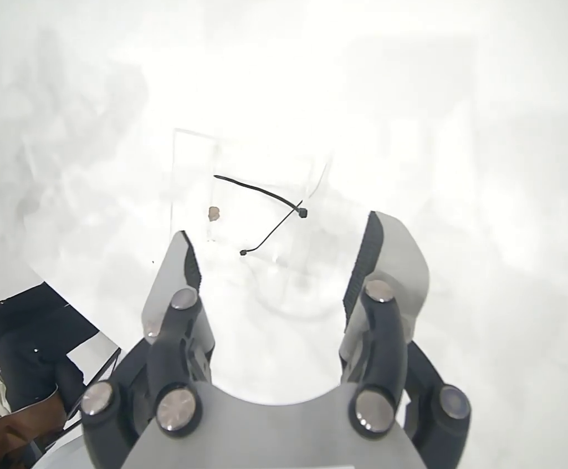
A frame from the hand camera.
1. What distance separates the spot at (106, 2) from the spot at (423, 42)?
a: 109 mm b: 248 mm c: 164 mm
b
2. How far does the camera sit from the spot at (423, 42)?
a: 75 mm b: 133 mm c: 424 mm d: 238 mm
b
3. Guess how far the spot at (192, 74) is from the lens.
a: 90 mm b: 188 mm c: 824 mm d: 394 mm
b
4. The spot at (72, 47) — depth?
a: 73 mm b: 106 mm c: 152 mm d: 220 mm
d
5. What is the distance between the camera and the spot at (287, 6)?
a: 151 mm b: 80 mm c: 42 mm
a
